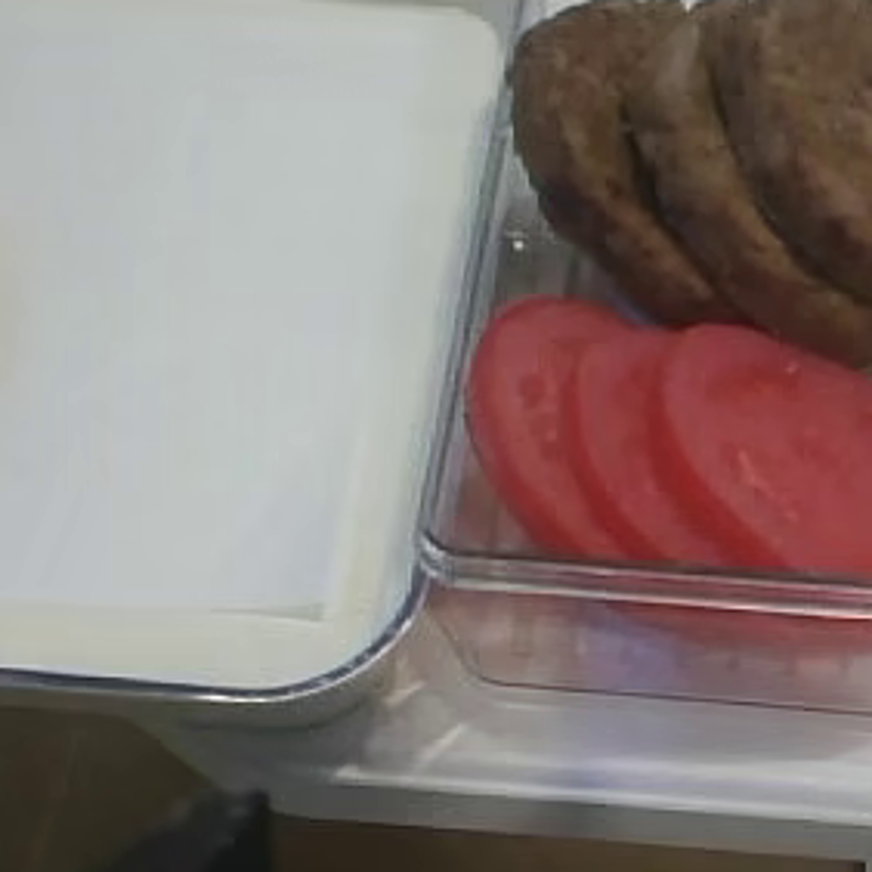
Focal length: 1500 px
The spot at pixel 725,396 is 0.036 m above the table.
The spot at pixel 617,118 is 0.050 m above the table.
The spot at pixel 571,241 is 0.037 m above the table.
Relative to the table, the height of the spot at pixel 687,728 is 0.000 m.
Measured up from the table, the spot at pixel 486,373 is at 0.047 m.
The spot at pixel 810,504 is 0.033 m above the table.
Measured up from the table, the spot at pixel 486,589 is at 0.043 m.
